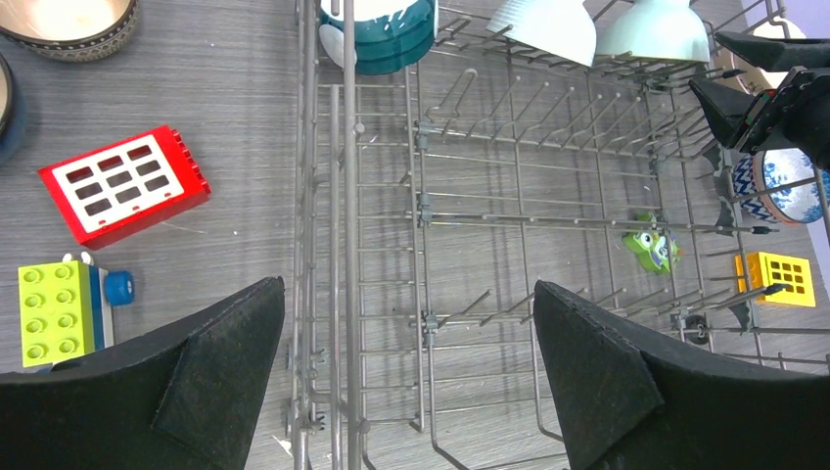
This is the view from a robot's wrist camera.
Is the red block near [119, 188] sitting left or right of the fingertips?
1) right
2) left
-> 2
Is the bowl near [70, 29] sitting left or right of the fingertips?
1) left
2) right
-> 1
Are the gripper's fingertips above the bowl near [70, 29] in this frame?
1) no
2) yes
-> 1
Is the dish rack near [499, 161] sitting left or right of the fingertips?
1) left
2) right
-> 2
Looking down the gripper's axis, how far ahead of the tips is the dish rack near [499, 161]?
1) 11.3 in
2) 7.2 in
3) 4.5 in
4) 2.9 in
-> 1
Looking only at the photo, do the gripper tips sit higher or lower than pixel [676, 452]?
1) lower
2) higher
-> 2
